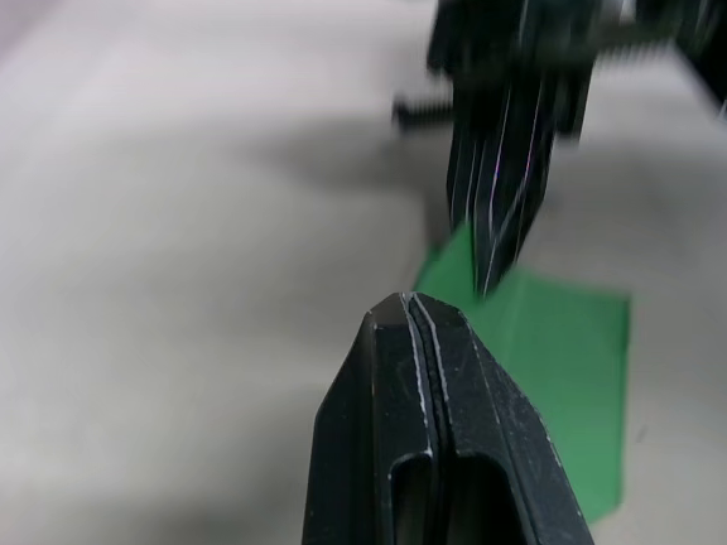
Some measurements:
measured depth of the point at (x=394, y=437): 6.0 cm
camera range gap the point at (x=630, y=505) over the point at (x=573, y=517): 7.1 cm
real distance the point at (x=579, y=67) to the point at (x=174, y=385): 15.9 cm
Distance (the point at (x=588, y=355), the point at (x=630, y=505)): 4.6 cm
